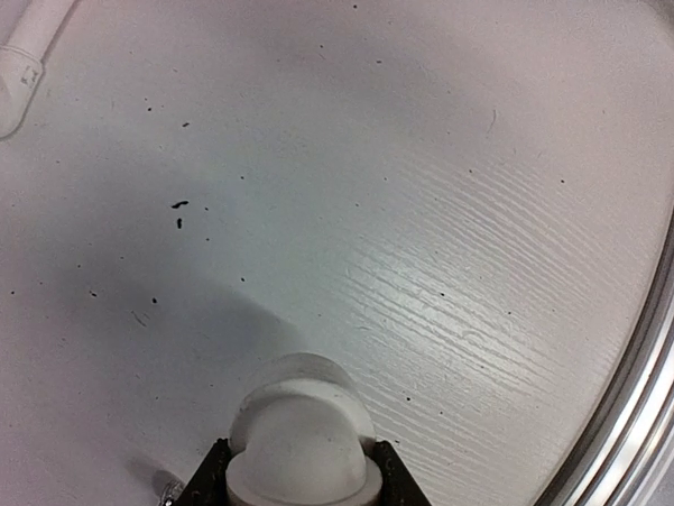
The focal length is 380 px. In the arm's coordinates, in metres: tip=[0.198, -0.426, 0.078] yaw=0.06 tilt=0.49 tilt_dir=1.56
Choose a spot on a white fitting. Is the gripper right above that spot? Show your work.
White fitting: pixel (299, 431)
Going straight down, the gripper lands at: (307, 455)
Gap right in the picture ~ -0.002 m
Gap up in the picture ~ 0.017 m
Picture right, in the arm's axes = (cos(yaw), sin(yaw)) = (cos(0.06), sin(0.06)) = (0.998, 0.060)
Picture up, in the arm's axes = (-sin(yaw), cos(yaw)) = (-0.060, 0.998)
Move = gap right * picture right + gap up * picture up = -0.002 * (0.998, 0.060) + 0.017 * (-0.060, 0.998) = (-0.003, 0.017) m
New position = tip + move = (0.198, -0.426) + (-0.003, 0.017) = (0.195, -0.409) m
Length of the move = sqrt((-0.003)**2 + 0.017**2) = 0.017 m
Lined up (within 0.02 m)? 0.017 < 0.02, so yes
